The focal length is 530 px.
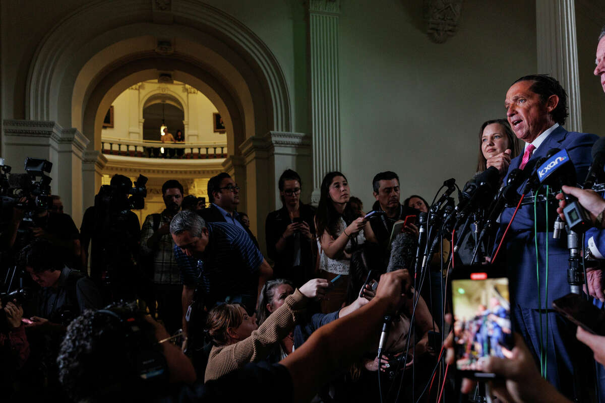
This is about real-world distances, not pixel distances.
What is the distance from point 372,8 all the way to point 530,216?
20.4 feet

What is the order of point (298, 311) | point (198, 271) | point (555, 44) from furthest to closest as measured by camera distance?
1. point (555, 44)
2. point (198, 271)
3. point (298, 311)

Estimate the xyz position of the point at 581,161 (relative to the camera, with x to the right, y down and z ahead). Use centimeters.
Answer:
(106, -15, 203)

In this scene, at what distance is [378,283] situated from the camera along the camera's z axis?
1.62 metres

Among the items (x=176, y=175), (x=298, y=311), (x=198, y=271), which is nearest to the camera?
(x=298, y=311)

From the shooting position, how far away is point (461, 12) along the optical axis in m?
7.85

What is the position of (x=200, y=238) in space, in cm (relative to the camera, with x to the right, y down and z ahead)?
(-60, 22, 317)

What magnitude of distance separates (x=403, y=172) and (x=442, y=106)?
3.85 feet

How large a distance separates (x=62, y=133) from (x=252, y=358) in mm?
5720

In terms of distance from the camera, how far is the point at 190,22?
721cm

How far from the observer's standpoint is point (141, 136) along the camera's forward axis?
1892cm

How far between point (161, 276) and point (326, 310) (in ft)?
6.22

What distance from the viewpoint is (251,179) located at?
7.60 metres

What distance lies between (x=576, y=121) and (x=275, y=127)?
141 inches

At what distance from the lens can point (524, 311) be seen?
208 centimetres

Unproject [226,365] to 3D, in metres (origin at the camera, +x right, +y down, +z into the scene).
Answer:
(-0.28, 0.62, 2.00)

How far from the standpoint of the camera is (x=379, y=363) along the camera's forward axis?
1914mm

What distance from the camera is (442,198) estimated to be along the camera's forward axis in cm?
210

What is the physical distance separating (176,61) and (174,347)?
783cm

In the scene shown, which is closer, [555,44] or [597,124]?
[555,44]

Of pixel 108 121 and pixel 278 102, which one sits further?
pixel 108 121

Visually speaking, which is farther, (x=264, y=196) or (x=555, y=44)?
(x=264, y=196)

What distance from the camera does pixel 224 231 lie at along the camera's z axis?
3361 millimetres
